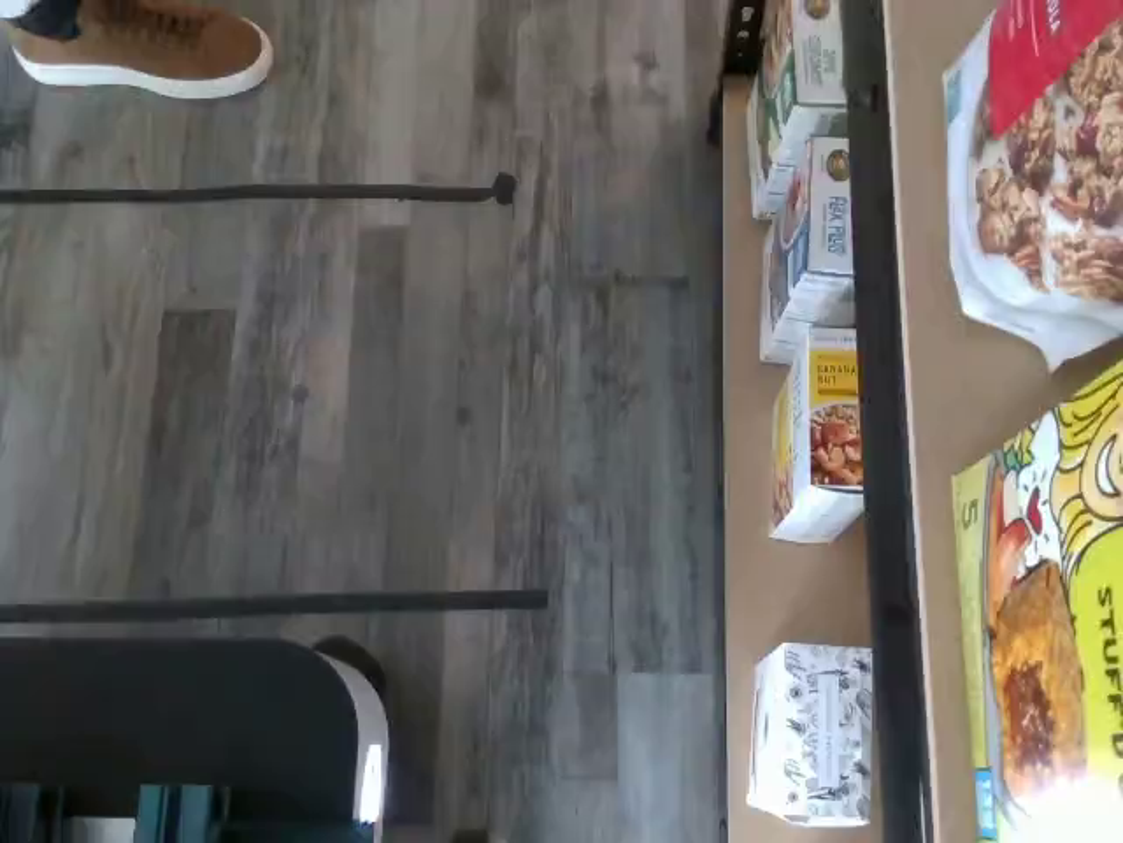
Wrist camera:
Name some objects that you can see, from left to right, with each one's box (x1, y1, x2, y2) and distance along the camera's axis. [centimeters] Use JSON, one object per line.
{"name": "brown shoe", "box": [9, 0, 272, 98], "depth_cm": 126.0}
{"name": "white food box", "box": [746, 643, 874, 827], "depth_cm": 76.4}
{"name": "white food box", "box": [746, 84, 795, 220], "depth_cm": 102.3}
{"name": "white food box", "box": [749, 0, 846, 195], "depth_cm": 89.0}
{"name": "white food box", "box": [760, 137, 855, 364], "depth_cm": 86.6}
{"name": "white food box", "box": [770, 327, 863, 543], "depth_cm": 81.7}
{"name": "red white granola bag", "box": [944, 0, 1123, 369], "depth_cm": 31.0}
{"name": "yellow food box", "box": [953, 362, 1123, 841], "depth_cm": 27.3}

